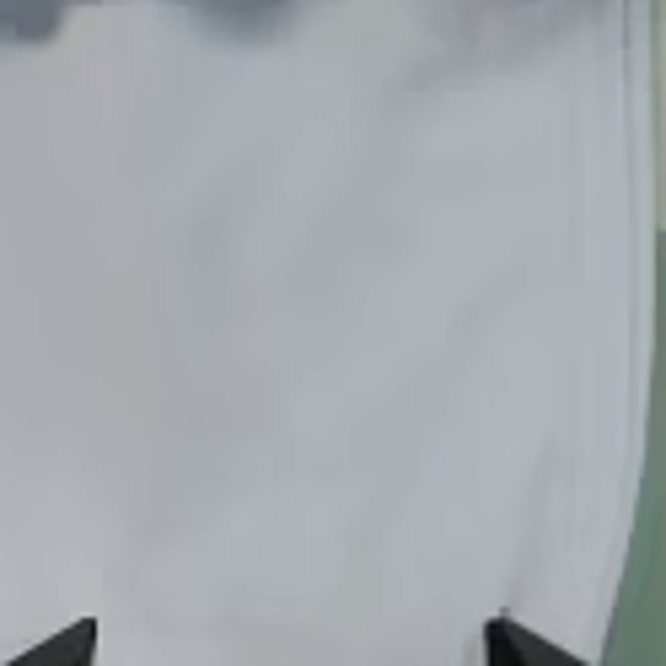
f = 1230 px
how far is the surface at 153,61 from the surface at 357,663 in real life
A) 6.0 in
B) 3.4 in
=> A) 6.0 in
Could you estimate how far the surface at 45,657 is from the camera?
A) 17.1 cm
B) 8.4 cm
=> A) 17.1 cm
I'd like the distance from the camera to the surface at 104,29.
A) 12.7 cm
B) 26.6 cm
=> B) 26.6 cm
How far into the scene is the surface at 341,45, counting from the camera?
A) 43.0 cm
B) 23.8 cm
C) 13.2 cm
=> B) 23.8 cm
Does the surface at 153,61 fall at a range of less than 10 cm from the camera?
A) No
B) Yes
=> A) No
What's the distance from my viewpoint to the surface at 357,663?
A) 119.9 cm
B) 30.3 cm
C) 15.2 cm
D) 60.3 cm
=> B) 30.3 cm
